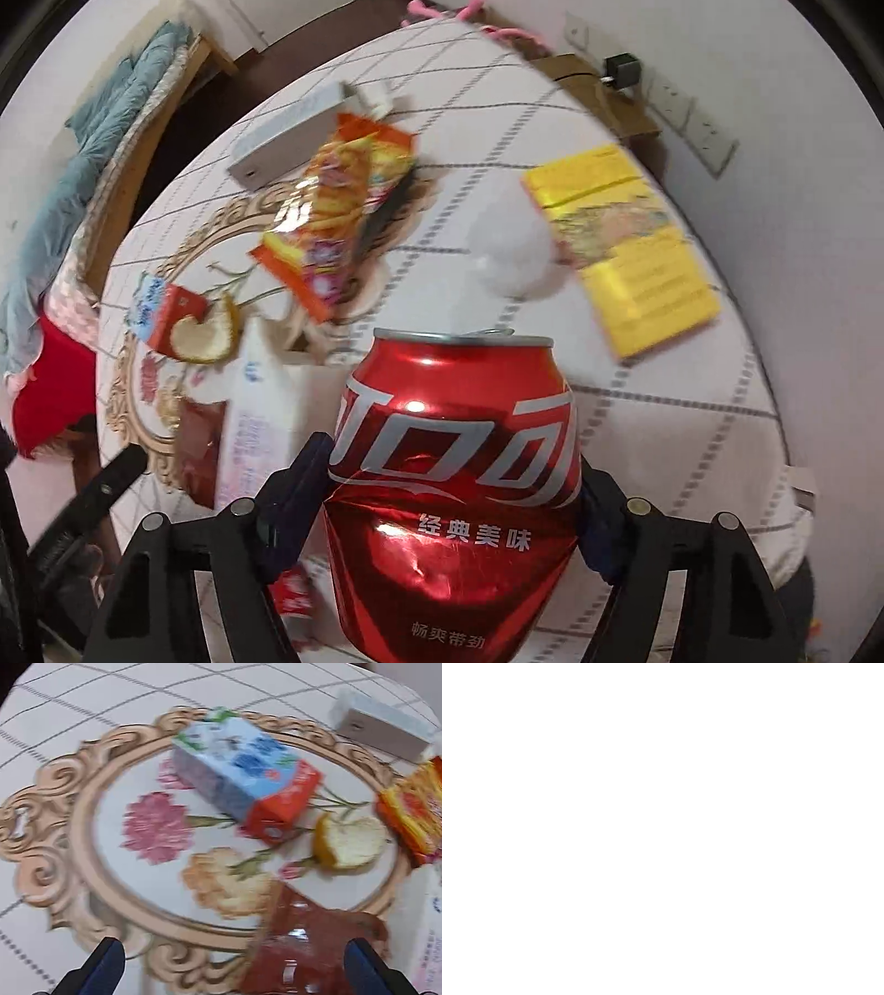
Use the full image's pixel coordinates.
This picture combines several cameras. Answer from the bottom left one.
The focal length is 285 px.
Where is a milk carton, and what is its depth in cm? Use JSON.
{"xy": [243, 775], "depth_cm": 15.6}
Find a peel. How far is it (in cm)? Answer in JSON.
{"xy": [350, 840], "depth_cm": 18.3}
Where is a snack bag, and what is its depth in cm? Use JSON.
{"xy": [422, 813], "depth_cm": 19.8}
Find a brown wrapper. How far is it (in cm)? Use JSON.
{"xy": [300, 961], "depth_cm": 14.0}
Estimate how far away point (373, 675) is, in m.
0.31
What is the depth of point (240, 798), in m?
0.16
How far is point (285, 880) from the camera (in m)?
0.17
